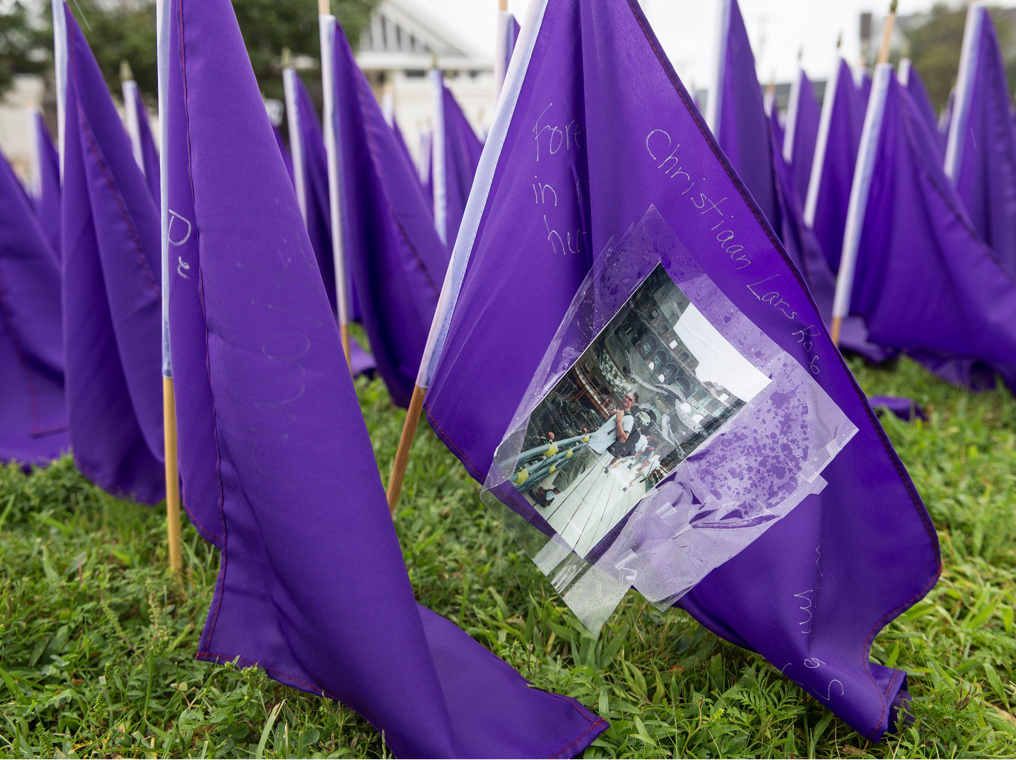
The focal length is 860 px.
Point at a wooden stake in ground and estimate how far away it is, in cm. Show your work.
Location: (171, 475)
Endpoints: (167, 378), (177, 570)
Apparent span = √((177 − 167)² + (570 − 378)²) = 192 px
Physical span ≈ 13.3 cm
Depth = focal length × physical span / apparent span = 860 × 13.3 / 192 = 59.6 cm
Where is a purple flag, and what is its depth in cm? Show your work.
Location: (110, 289)
Endpoints: (65, 5), (130, 496)
Apparent span = √((130 − 65)² + (496 − 5)²) = 495 px
Physical span ≈ 38.5 cm
Depth = focal length × physical span / apparent span = 860 × 38.5 / 495 = 66.9 cm
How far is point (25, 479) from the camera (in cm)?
79.5
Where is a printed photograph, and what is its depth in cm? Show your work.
Location: (630, 413)
Endpoints: (545, 519), (707, 320)
Apparent span = √((707 − 545)² + (519 − 320)²) = 257 px
Physical span ≈ 13.9 cm
Depth = focal length × physical span / apparent span = 860 × 13.9 / 257 = 46.5 cm
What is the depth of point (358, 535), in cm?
43.7
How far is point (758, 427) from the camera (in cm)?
46.1
